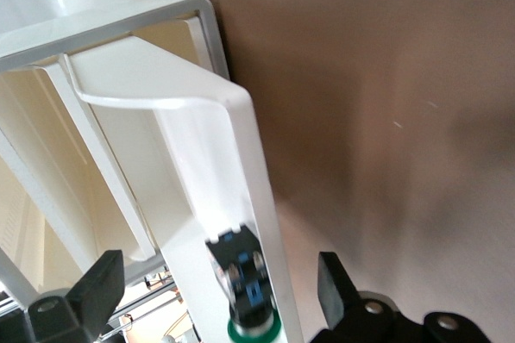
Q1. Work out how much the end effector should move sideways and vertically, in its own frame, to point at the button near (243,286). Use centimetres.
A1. Shift 1.1 centimetres right and 2.6 centimetres down.

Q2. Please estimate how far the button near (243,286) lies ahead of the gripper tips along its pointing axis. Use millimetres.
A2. Approximately 33 millimetres.

